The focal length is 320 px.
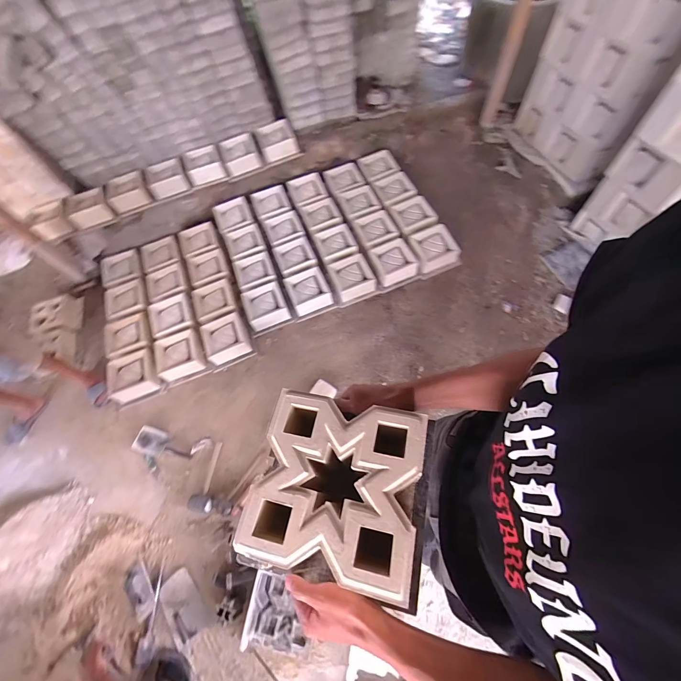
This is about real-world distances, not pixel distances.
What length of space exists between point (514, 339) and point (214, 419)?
1595mm

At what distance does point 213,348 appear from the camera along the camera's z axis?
5.369ft

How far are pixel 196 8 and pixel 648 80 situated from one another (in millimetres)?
2456

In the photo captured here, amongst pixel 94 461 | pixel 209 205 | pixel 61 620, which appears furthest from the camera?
pixel 209 205

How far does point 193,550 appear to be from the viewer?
1.311m

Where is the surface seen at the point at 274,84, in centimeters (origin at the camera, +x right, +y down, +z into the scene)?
(-39.4, -153.1, 189.6)

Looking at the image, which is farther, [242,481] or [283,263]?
[283,263]

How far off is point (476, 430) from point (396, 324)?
129.8 centimetres

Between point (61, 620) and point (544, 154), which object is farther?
point (544, 154)

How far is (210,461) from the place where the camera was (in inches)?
57.11

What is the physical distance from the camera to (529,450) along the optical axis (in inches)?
10.45

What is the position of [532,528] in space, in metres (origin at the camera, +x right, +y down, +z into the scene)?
(0.153, 0.150, 0.252)

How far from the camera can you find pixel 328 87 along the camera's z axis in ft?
6.123

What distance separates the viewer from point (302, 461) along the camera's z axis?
40.0 centimetres

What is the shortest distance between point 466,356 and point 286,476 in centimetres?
146.2

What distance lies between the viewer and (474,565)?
38.8cm

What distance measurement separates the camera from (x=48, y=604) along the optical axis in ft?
4.151

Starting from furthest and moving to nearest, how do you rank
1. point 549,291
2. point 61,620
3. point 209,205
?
1. point 209,205
2. point 549,291
3. point 61,620

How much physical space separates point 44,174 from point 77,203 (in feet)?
0.766

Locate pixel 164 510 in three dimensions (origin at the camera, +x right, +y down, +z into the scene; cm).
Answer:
(-77.7, 75.1, 139.9)

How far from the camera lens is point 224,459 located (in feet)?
4.764

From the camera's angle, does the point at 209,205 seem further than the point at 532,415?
Yes

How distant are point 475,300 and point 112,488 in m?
2.056
